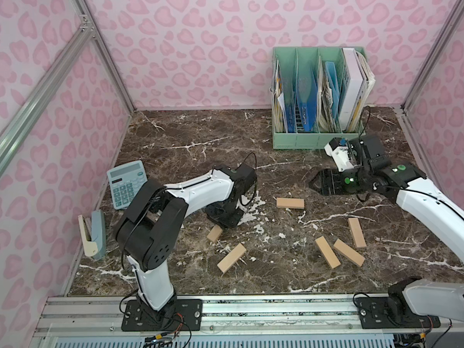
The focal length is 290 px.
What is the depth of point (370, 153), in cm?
62.8
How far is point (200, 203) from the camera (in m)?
0.574
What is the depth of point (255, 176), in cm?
80.9
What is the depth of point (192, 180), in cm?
59.7
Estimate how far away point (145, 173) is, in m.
1.014
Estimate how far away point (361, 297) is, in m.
0.769
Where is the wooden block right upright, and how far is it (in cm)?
(357, 232), 88.4 cm
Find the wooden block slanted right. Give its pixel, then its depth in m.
(342, 247), 0.852 m
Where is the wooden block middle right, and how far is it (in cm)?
(325, 247), 85.3 cm
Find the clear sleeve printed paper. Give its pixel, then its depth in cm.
(281, 57), 106.6 cm
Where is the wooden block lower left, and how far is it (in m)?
(237, 251), 0.851 m
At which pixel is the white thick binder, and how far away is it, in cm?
(351, 114), 106.3 cm
